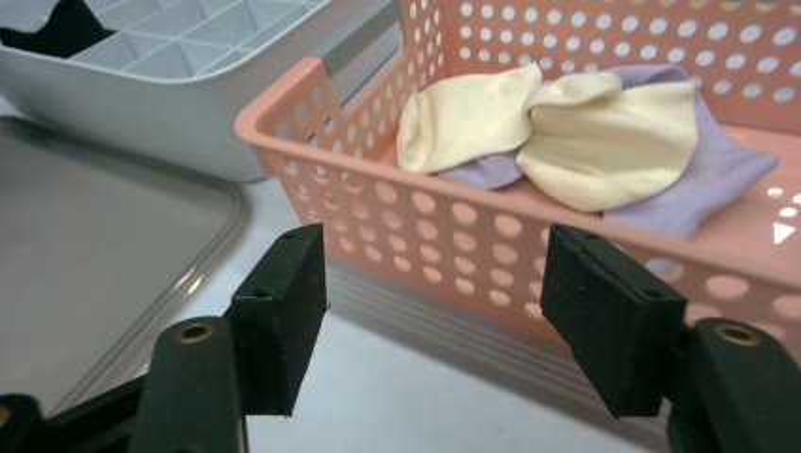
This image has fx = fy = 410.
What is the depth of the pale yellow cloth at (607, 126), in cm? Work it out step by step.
Physical span: about 7.1 cm
Edge pixels: (607, 74), (607, 208)
Span in pixels = 208 - 74 = 134 px
Distance = focal length * physical span / span in pixels = 410 * 7.1 / 134 = 21.7 cm
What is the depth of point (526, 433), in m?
0.154
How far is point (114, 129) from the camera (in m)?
0.280
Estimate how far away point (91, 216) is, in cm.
26.4
